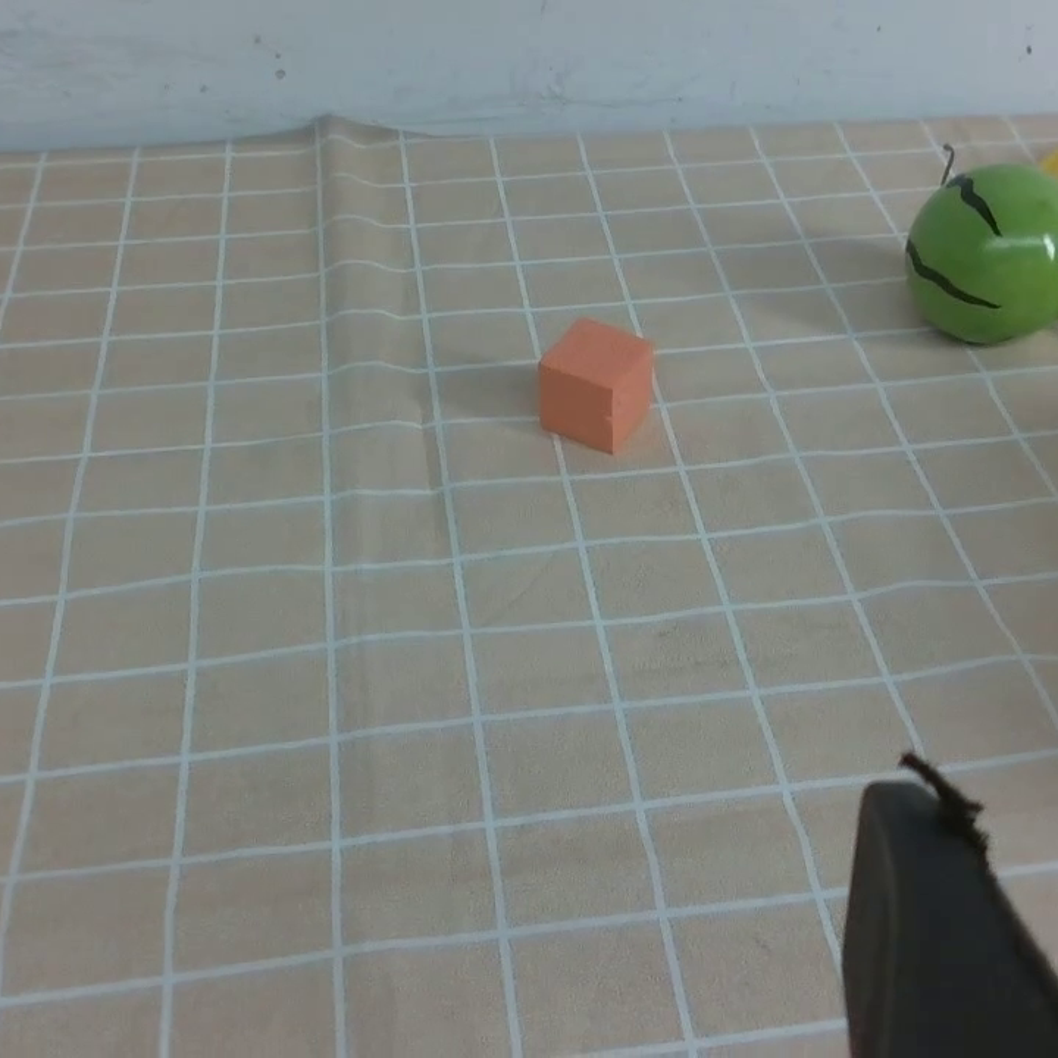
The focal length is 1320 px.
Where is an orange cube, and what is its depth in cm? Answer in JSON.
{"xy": [595, 365], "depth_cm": 51.9}
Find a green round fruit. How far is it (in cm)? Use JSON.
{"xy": [1001, 229], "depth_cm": 55.1}
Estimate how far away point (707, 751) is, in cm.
43.3
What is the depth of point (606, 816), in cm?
41.6
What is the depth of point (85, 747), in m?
0.434
